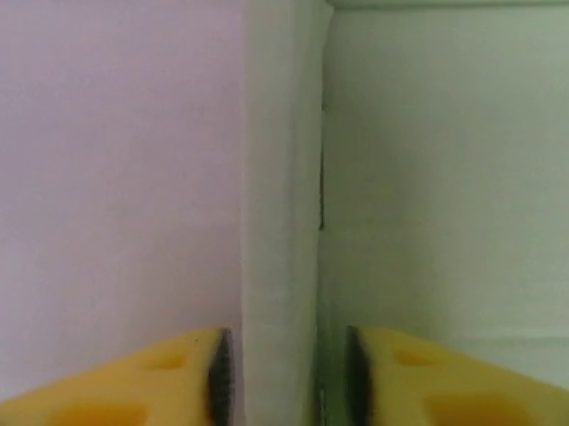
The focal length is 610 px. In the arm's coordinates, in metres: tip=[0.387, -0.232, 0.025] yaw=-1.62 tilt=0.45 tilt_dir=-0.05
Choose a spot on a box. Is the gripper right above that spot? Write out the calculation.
Box: at (511, 64)
Where the gripper would land: (289, 354)
Error right in the picture ≈ 0.035 m
Error up in the picture ≈ 0.045 m
Picture right, in the arm's axes = (cos(yaw), sin(yaw)) = (cos(-1.62), sin(-1.62)) = (-0.049, -0.999)
Picture up, in the arm's axes = (-sin(yaw), cos(yaw)) = (0.999, -0.049)
Move = error right × picture right + error up × picture up = 0.035 × (-0.049, -0.999) + 0.045 × (0.999, -0.049) = (0.043, -0.037) m
Target = tip + move = (0.387, -0.232) + (0.043, -0.037) = (0.430, -0.269) m
Length of the move = √(0.043² + (-0.037)²) = 0.057 m
Lined up (within 0.02 m)? 0.057 ≥ 0.02, so no
